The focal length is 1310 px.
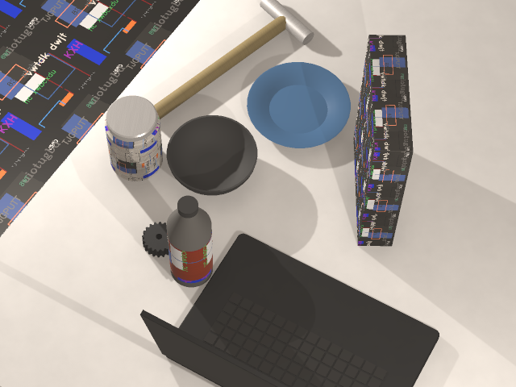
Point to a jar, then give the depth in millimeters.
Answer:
[134, 138], 2003 millimeters

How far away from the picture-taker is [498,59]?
2248 millimetres

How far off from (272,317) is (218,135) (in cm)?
33.6

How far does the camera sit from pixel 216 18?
2.282m

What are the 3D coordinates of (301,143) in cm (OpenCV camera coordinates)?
(7.1, -8.2, 213.9)

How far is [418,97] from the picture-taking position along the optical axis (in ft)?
7.238

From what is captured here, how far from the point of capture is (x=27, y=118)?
10.269 feet

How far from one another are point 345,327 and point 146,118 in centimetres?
44.3

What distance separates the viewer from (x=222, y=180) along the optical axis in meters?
2.114

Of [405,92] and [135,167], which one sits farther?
[135,167]

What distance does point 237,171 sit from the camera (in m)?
2.120

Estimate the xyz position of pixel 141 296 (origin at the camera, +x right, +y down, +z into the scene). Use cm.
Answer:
(-17.9, 15.8, 201.2)

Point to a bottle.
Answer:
(189, 243)

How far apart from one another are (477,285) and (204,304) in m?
0.426

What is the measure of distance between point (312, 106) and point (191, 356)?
1.780 feet

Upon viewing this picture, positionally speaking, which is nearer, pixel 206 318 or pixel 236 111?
pixel 206 318

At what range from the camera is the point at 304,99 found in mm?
2195

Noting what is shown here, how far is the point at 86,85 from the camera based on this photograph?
3.181m

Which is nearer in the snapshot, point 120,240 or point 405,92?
point 405,92
